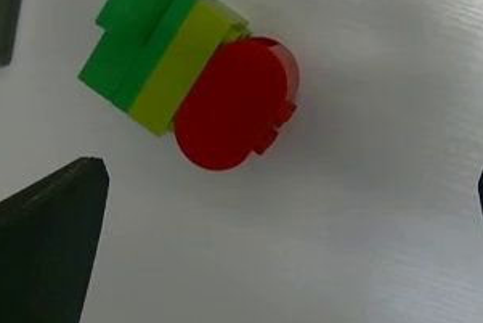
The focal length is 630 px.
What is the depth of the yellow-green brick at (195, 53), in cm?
29.3
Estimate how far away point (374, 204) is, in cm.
30.8
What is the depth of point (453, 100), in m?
0.30
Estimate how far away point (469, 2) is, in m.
0.29
